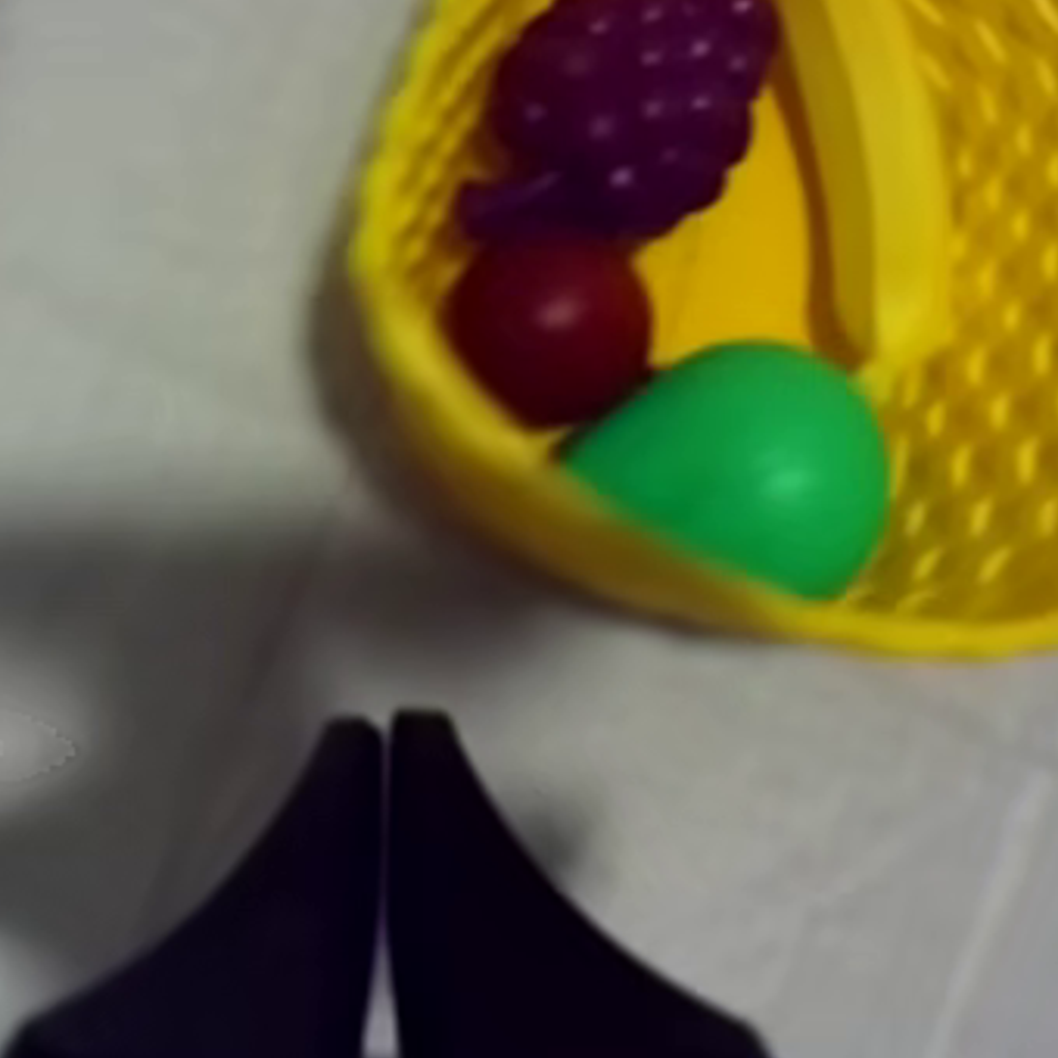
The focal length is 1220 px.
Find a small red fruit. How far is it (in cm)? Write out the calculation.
Position in the image: (546, 312)
Opposite edges: (547, 238), (547, 424)
Span in the image = 424 - 238 = 186 px
Actual span ≈ 3.9 cm
Depth = focal length * actual span / span in the image = 1220 * 3.9 / 186 = 25.6 cm
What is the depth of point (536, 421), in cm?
25.3
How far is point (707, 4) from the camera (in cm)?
27.0
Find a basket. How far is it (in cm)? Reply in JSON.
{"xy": [1034, 402], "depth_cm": 26.7}
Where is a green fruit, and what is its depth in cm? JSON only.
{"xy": [735, 458], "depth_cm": 23.2}
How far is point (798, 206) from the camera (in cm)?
32.0
